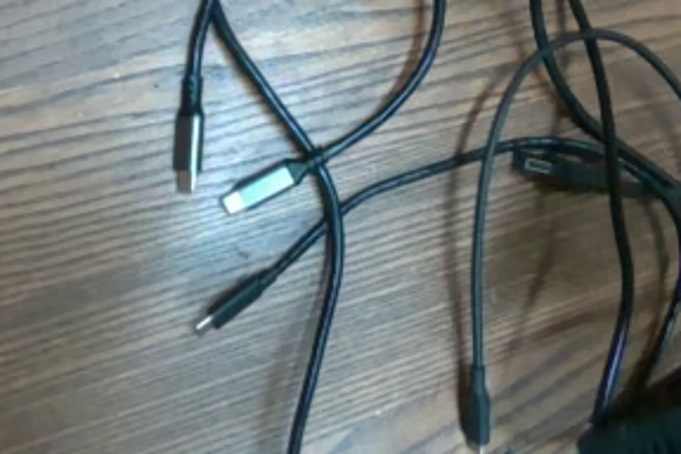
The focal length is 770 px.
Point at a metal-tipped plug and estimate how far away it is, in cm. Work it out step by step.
Location: (280, 176)
Edges: (226, 204), (304, 165)
Size in the image = √((304 - 226)² + (204 - 165)²) = 87 px
Real size ≈ 3.4 cm
Distance from the camera = focal length × real size / size in the image = 770 × 3.4 / 87 = 30.1 cm
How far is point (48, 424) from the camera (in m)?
0.28
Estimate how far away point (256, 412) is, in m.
0.30
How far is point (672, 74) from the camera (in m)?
0.34
